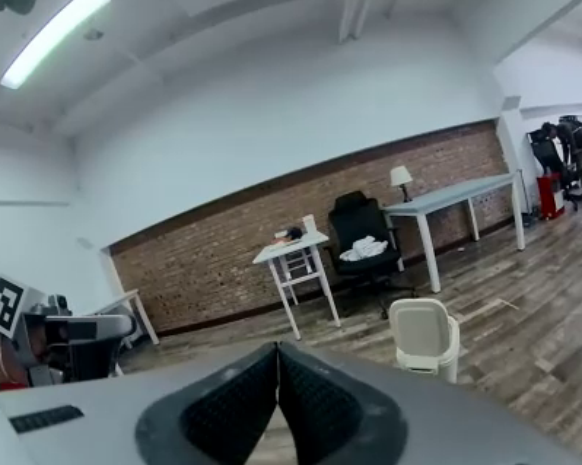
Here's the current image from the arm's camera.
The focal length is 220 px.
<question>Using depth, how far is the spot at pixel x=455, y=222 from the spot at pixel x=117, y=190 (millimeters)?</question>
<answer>About 4208 millimeters.</answer>
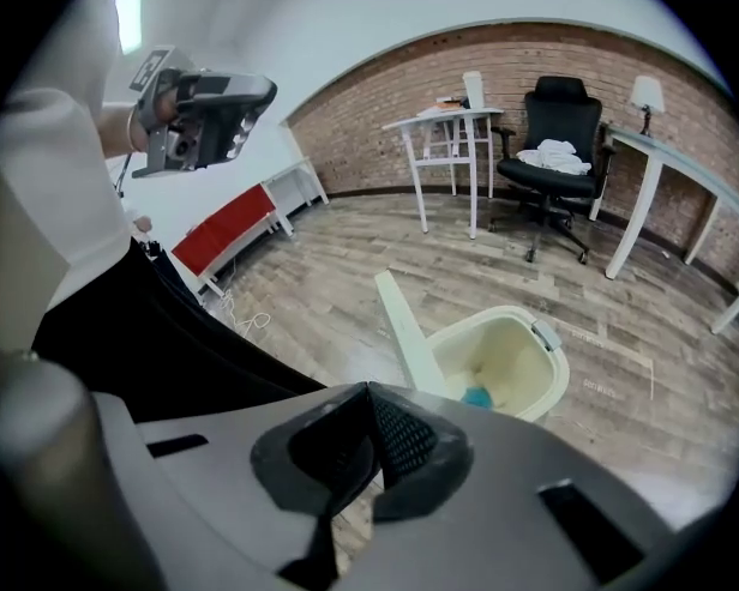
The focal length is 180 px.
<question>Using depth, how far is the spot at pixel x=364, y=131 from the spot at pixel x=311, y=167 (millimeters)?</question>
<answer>About 947 millimeters.</answer>
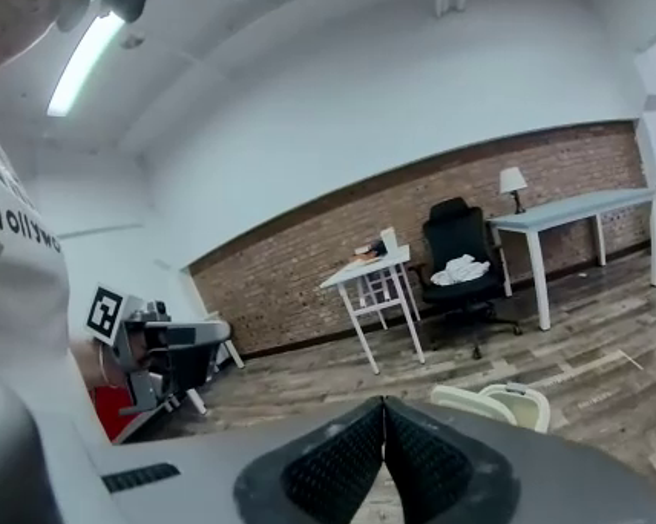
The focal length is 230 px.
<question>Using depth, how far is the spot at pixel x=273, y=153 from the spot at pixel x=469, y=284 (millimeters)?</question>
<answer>About 2054 millimeters.</answer>
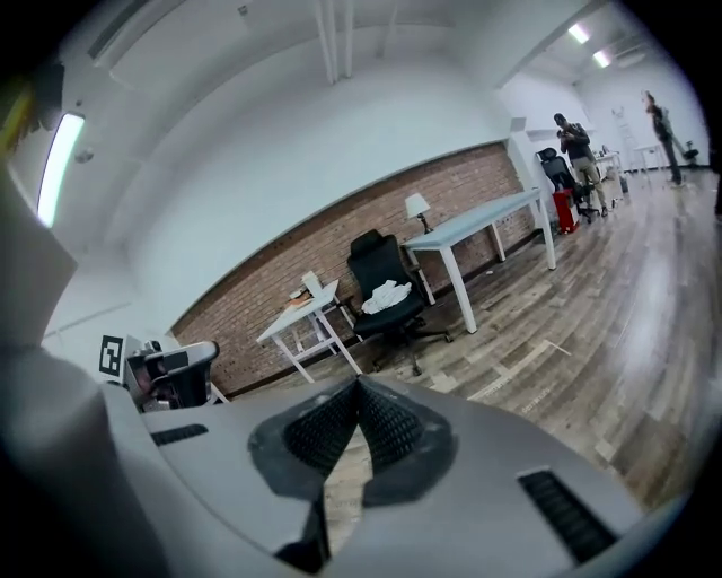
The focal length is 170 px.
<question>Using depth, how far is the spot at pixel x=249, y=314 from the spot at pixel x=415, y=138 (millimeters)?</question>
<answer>About 2675 millimeters.</answer>
